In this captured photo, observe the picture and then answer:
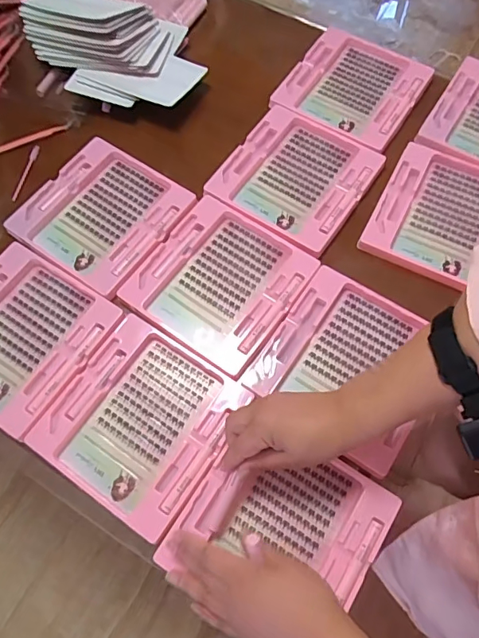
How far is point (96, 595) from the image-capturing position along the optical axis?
124.7cm

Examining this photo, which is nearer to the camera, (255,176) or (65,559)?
(255,176)

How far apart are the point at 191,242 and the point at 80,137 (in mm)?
271

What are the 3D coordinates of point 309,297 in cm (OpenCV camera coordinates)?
(8.9, -2.8, 61.3)

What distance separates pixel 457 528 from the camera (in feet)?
1.43

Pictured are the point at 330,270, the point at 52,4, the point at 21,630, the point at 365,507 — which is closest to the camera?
the point at 365,507

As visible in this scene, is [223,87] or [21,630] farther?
[21,630]

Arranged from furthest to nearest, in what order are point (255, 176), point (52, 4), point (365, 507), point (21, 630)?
point (21, 630)
point (52, 4)
point (255, 176)
point (365, 507)

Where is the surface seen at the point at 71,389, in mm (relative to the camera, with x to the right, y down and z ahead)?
(-199, 83, 572)

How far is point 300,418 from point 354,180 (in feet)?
1.27

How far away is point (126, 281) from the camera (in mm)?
628

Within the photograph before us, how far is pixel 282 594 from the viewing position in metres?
0.40

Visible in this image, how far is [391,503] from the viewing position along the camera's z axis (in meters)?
0.51

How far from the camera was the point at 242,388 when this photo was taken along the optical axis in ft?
1.85

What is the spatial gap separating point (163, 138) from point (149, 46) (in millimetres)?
141

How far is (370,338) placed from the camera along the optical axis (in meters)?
0.60

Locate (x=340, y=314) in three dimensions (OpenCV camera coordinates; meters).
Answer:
(0.128, -0.006, 0.613)

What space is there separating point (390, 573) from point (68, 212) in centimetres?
63.8

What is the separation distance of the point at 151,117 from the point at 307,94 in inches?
9.78

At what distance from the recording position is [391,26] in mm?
1993

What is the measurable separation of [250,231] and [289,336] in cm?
16.6

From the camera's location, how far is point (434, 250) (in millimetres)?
647
